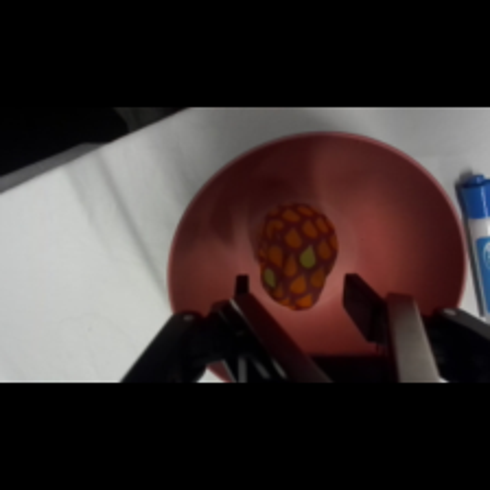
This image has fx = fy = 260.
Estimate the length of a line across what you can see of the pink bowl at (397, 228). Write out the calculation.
True size ≈ 16.0 cm
Opposite edges: (194, 199), (462, 287)
Size in pixels = √((462 - 194)² + (287 - 199)²) = 282 px
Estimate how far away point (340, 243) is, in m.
0.207
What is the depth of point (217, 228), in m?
0.183
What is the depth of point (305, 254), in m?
0.151
